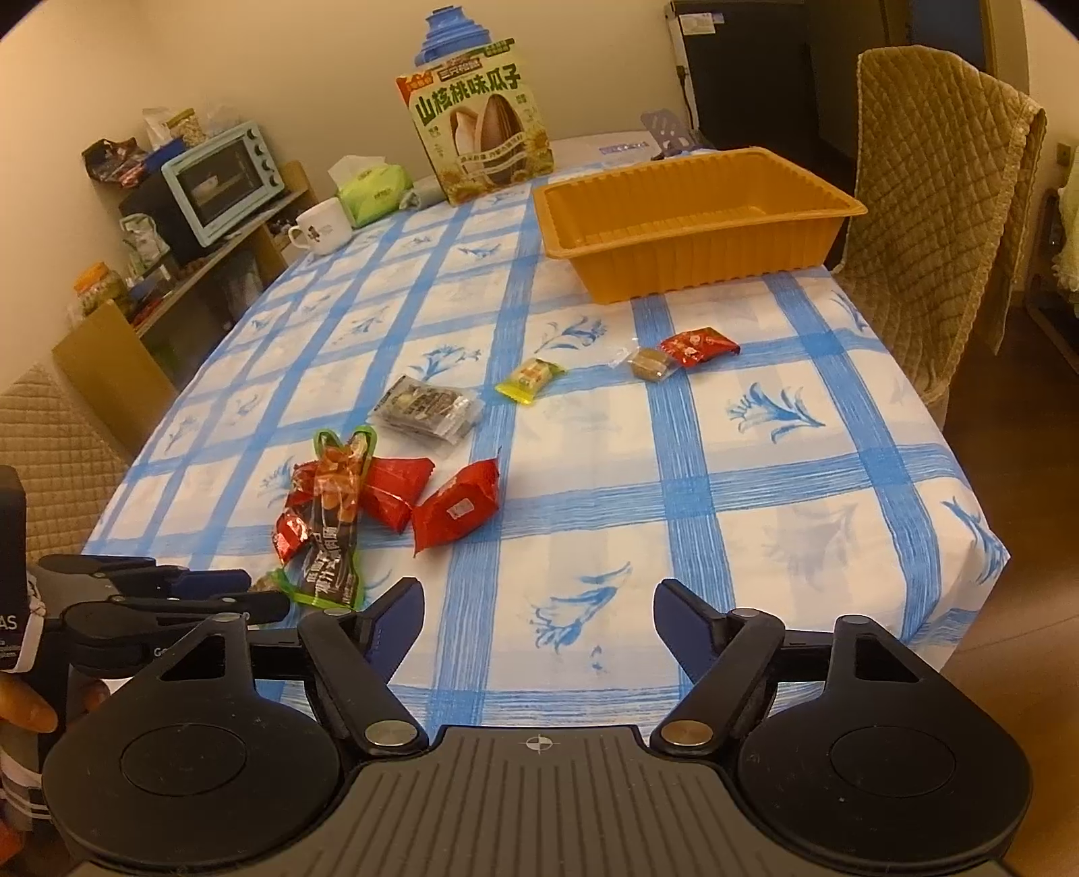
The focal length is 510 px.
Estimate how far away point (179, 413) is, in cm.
54.0
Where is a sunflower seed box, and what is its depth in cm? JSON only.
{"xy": [483, 122], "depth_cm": 66.2}
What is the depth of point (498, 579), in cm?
26.2
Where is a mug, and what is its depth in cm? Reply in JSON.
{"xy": [321, 227], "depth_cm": 74.8}
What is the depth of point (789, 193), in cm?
41.9
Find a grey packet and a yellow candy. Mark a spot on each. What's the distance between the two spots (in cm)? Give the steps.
Grey packet: at (429, 409), depth: about 34.2 cm
Yellow candy: at (530, 378), depth: about 35.2 cm
Difference in the image plane: about 7.3 cm
Depth difference = 35.2 - 34.2 = 1.0 cm
Straight-line distance = sqrt(difference in the image plane^2 + depth difference^2) = sqrt(7.3^2 + 1.0^2) = 7.4 cm
